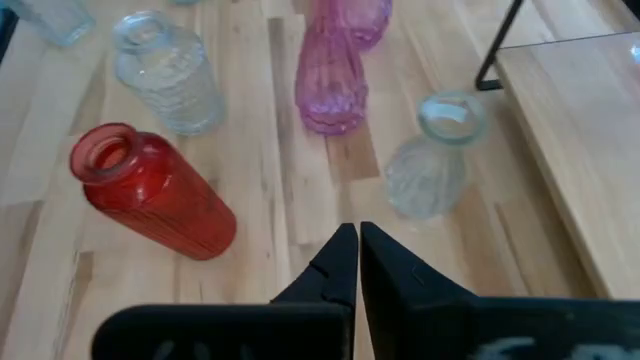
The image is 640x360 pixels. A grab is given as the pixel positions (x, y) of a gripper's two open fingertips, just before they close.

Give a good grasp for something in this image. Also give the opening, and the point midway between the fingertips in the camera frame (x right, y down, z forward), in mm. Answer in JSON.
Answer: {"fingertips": [[91, 233], [190, 137]], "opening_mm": 73, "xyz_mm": [-105, 1, 184]}

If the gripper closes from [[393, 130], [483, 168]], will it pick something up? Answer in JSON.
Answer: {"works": true}

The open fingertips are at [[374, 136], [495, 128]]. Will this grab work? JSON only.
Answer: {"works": true}

